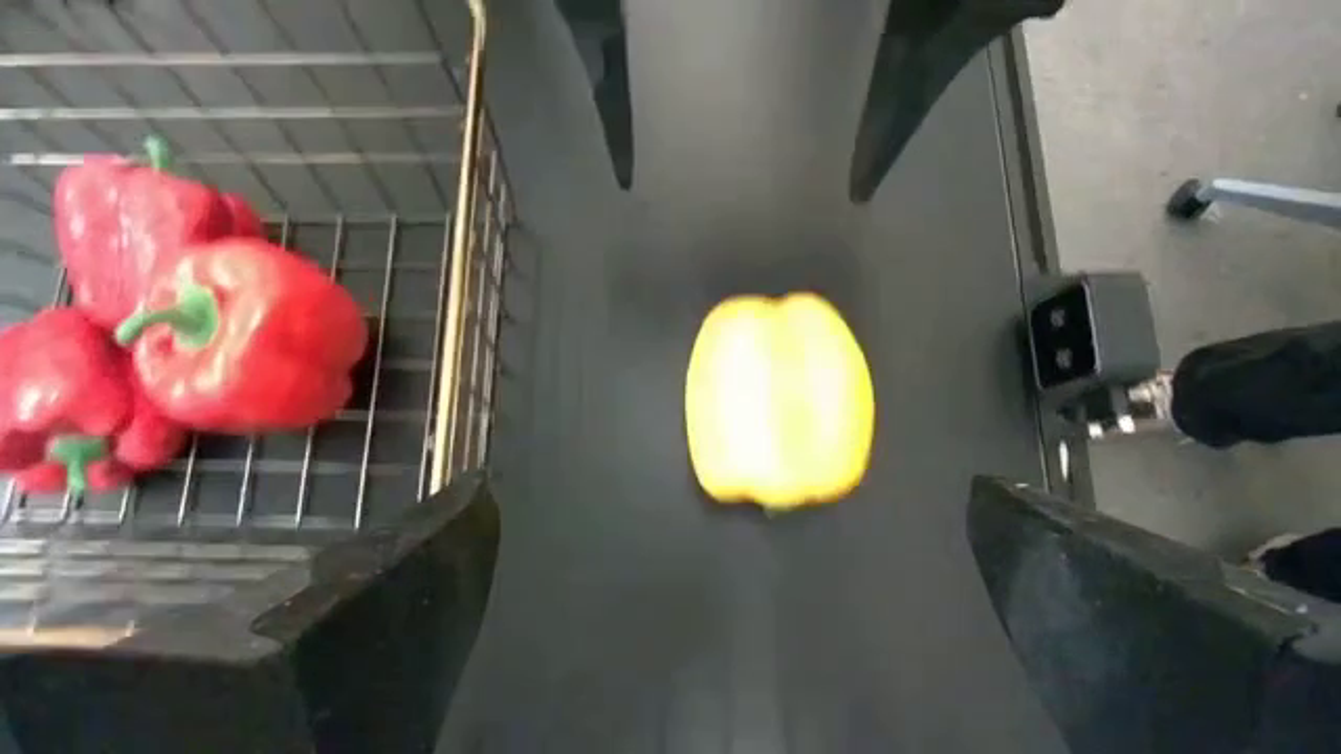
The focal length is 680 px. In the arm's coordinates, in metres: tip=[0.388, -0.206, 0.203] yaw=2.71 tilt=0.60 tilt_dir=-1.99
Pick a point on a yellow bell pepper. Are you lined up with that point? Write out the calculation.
Yellow bell pepper: at (780, 394)
Where the gripper would land if lowered straight down: (704, 536)
Gap right in the image ≈ 0.028 m
Gap up in the image ≈ 0.050 m
Image right, in the arm's axes = (cos(yaw), sin(yaw)) = (cos(2.71), sin(2.71)) = (-0.908, 0.418)
Image up, in the arm's axes = (-sin(yaw), cos(yaw)) = (-0.418, -0.908)
Move = gap right * image right + gap up * image up = 0.028 * (-0.908, 0.418) + 0.050 * (-0.418, -0.908) = (-0.046, -0.034) m
New position = tip + move = (0.388, -0.206) + (-0.046, -0.034) = (0.342, -0.240) m
Distance to move = sqrt((-0.046)^2 + (-0.034)^2) = 0.057 m
Lined up (within 0.02 m)? 0.057 >= 0.02, so no
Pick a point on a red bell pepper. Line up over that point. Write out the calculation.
Red bell pepper: at (248, 331)
Where the gripper would land if lowered straight down: (704, 536)
Gap right in the image ≈ -0.171 m
Gap up in the image ≈ 0.072 m
Image right, in the arm's axes = (cos(yaw), sin(yaw)) = (cos(2.71), sin(2.71)) = (-0.908, 0.418)
Image up, in the arm's axes = (-sin(yaw), cos(yaw)) = (-0.418, -0.908)
Move = gap right * image right + gap up * image up = -0.171 * (-0.908, 0.418) + 0.072 * (-0.418, -0.908) = (0.125, -0.137) m
New position = tip + move = (0.388, -0.206) + (0.125, -0.137) = (0.513, -0.343) m
Distance to move = sqrt(0.125^2 + (-0.137)^2) = 0.185 m
Already lined up (within 0.02 m)? 0.185 >= 0.02, so no
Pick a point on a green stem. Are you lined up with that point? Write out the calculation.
Green stem: at (193, 317)
Where the gripper would land if lowered straight down: (704, 536)
Gap right in the image ≈ -0.191 m
Gap up in the image ≈ 0.077 m
Image right, in the arm's axes = (cos(yaw), sin(yaw)) = (cos(2.71), sin(2.71)) = (-0.908, 0.418)
Image up, in the arm's axes = (-sin(yaw), cos(yaw)) = (-0.418, -0.908)
Move = gap right * image right + gap up * image up = -0.191 * (-0.908, 0.418) + 0.077 * (-0.418, -0.908) = (0.141, -0.150) m
New position = tip + move = (0.388, -0.206) + (0.141, -0.150) = (0.529, -0.356) m
Distance to move = sqrt(0.141^2 + (-0.150)^2) = 0.206 m
Lined up (within 0.02 m)? 0.206 >= 0.02, so no
